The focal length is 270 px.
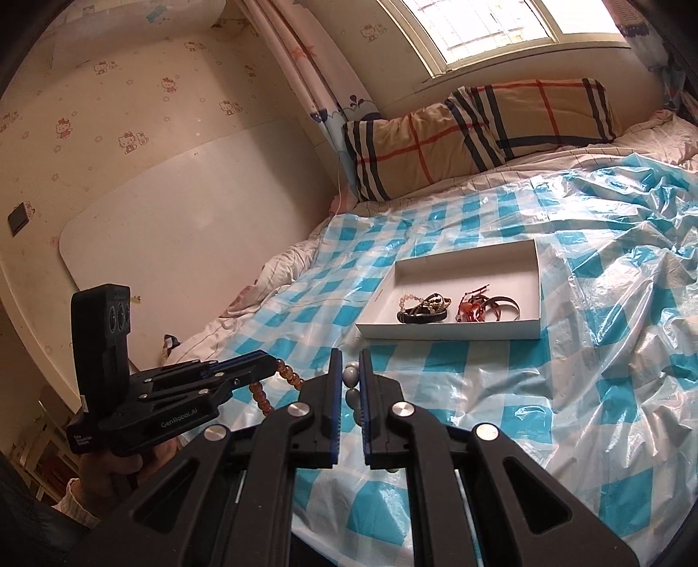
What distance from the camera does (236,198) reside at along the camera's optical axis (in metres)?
1.01

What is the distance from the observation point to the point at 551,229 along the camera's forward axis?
0.40 m

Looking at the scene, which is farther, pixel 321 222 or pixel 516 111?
pixel 321 222

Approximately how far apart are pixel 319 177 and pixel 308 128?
31.0 cm

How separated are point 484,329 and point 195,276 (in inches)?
36.04

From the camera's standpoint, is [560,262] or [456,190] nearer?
[560,262]

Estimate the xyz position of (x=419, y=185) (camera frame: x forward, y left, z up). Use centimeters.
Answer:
(100.0, -27.6, 43.1)

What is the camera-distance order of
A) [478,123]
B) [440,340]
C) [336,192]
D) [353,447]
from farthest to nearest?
[336,192]
[478,123]
[440,340]
[353,447]

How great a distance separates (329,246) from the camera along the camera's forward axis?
95.9 cm

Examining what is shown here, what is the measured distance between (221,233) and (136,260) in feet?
1.18

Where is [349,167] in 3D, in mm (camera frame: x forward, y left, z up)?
(1137, 6, 571)

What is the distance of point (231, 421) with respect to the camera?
0.39 metres

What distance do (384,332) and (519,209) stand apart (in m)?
0.47

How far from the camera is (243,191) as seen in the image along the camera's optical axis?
103.6 centimetres

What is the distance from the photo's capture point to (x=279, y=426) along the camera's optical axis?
0.07 m

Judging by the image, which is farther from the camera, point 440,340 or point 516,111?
point 516,111

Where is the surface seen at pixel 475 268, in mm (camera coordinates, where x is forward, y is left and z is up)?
(450, -227, 44)

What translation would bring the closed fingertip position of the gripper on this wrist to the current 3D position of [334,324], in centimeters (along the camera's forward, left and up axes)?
(41.1, 3.3, -2.8)

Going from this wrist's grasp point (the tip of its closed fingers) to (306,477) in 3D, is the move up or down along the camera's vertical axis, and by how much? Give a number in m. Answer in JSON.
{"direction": "down", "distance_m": 0.165}

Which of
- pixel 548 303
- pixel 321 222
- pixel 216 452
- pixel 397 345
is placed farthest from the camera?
pixel 321 222

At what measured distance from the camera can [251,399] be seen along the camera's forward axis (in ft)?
1.38

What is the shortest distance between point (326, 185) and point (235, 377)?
141.4 cm

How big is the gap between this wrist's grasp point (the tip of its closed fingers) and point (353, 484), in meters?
0.16

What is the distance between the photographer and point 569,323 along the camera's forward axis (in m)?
0.24

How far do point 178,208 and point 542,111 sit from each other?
4.580 feet

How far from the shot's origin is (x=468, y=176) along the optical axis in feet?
2.88

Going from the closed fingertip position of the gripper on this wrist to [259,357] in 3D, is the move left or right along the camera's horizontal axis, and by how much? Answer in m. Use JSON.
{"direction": "left", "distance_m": 0.073}
